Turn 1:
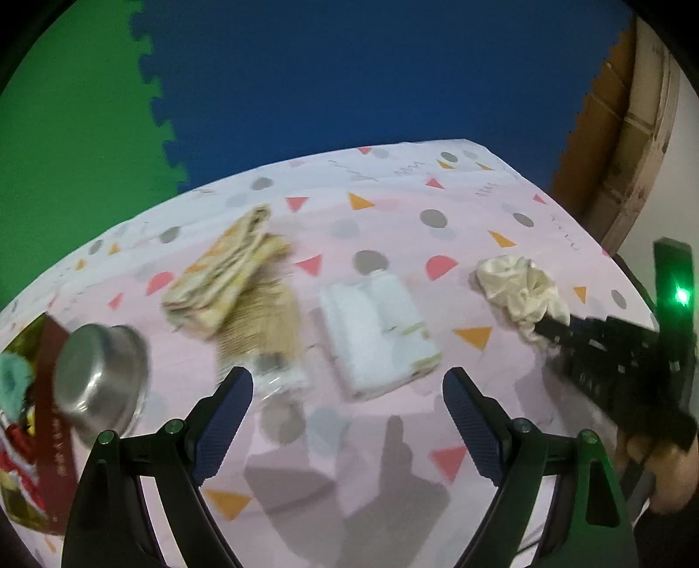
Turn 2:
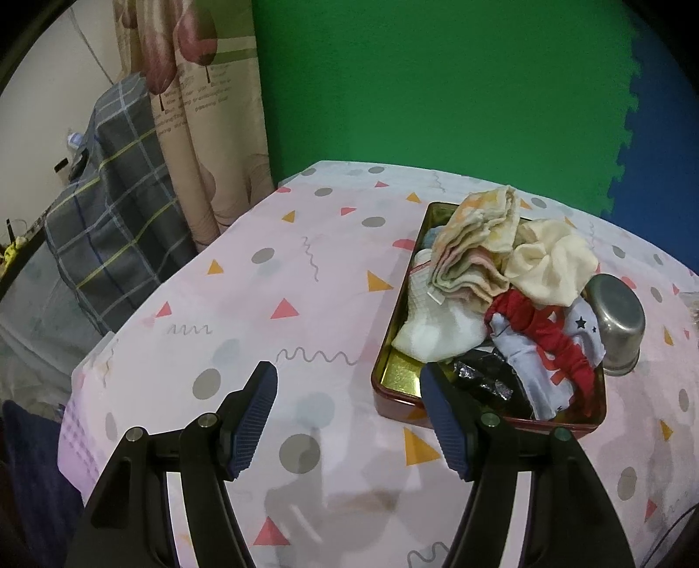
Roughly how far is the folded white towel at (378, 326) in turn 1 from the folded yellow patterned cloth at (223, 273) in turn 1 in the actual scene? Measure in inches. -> Approximately 4.9 in.
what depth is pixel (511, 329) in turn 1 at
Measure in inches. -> Looks like 7.9 in.
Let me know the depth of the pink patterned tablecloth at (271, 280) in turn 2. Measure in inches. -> 11.9 in from the camera.
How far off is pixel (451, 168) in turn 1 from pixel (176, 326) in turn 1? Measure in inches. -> It comes to 17.0 in.
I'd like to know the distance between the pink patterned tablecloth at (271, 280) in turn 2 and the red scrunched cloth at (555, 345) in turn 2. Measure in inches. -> I'd say 11.3 in.
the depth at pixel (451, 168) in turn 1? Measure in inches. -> I'd say 14.8 in.
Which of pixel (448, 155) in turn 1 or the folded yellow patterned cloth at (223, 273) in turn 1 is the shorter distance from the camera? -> Looks like the folded yellow patterned cloth at (223, 273) in turn 1.
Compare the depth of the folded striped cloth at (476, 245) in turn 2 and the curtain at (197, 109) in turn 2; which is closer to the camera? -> Looks like the folded striped cloth.
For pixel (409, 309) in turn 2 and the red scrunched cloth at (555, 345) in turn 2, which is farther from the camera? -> That would be pixel (409, 309) in turn 2.
